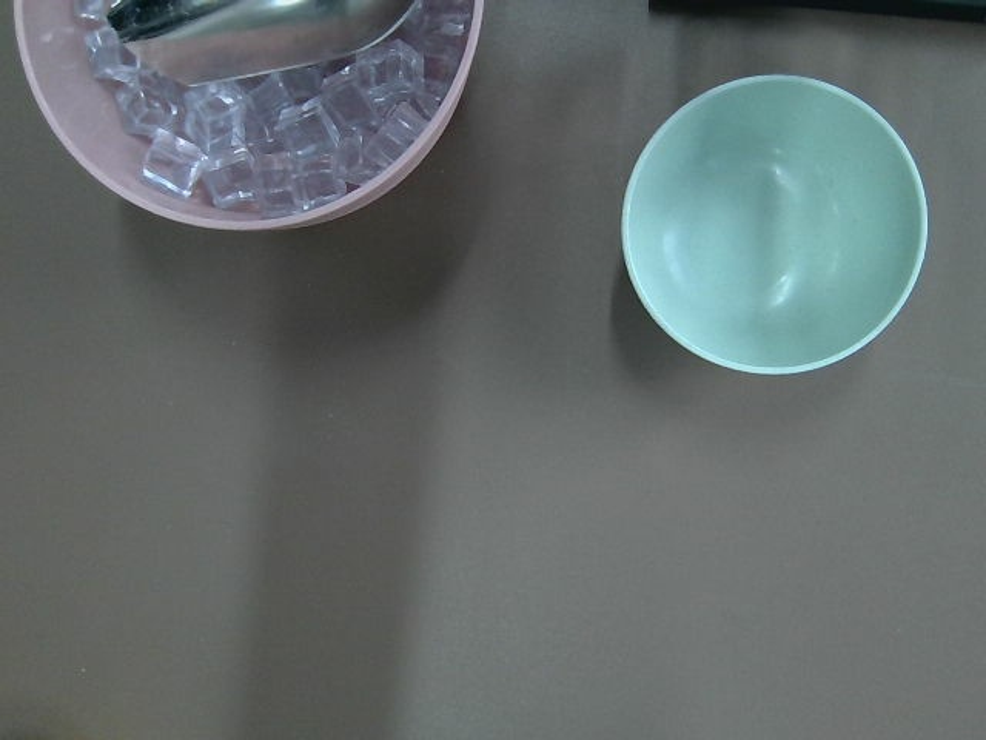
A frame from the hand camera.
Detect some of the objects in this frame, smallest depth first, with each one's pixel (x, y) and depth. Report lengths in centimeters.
1. metal scoop: [193, 42]; 30.8 cm
2. pink bowl: [82, 111]; 31.8 cm
3. clear plastic ice cube: [404, 124]; 32.4 cm
4. clear plastic ice cube: [390, 73]; 32.5 cm
5. clear plastic ice cube: [342, 96]; 32.7 cm
6. clear plastic ice cube: [302, 84]; 32.8 cm
7. clear plastic ice cube: [268, 96]; 32.9 cm
8. clear plastic ice cube: [108, 59]; 32.9 cm
9. clear plastic ice cube: [353, 167]; 33.1 cm
10. clear plastic ice cube: [305, 130]; 33.2 cm
11. clear plastic ice cube: [147, 104]; 33.3 cm
12. clear plastic ice cube: [173, 164]; 33.3 cm
13. clear plastic ice cube: [214, 121]; 33.4 cm
14. clear plastic ice cube: [318, 179]; 33.5 cm
15. clear plastic ice cube: [228, 176]; 33.8 cm
16. clear plastic ice cube: [275, 188]; 33.8 cm
17. light green bowl: [772, 224]; 37.4 cm

